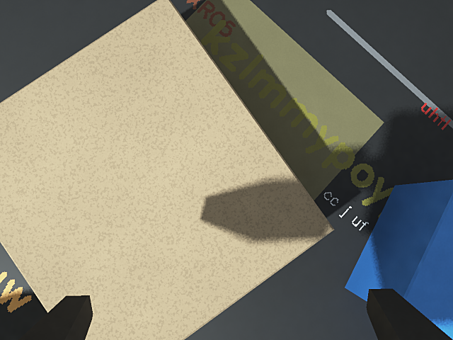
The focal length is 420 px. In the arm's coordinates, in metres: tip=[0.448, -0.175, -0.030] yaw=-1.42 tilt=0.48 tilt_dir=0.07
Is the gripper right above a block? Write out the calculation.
Block: at (413, 251)
Going straight down, the gripper lands at: (223, 271)
Offset right in the picture ≈ 0.073 m
Offset up in the picture ≈ 0.007 m
Picture right, in the arm's axes = (cos(yaw), sin(yaw)) = (cos(-1.42), sin(-1.42)) = (0.150, -0.989)
Picture up, in the arm's axes = (-sin(yaw), cos(yaw)) = (0.989, 0.150)
Move = offset right × picture right + offset up × picture up = 0.073 × (0.150, -0.989) + 0.007 × (0.989, 0.150) = (0.018, -0.071) m
New position = tip + move = (0.448, -0.175) + (0.018, -0.071) = (0.466, -0.246) m
Distance to move = √(0.018² + (-0.071)²) = 0.073 m
Lined up (within 0.02 m)? 0.073 ≥ 0.02, so no
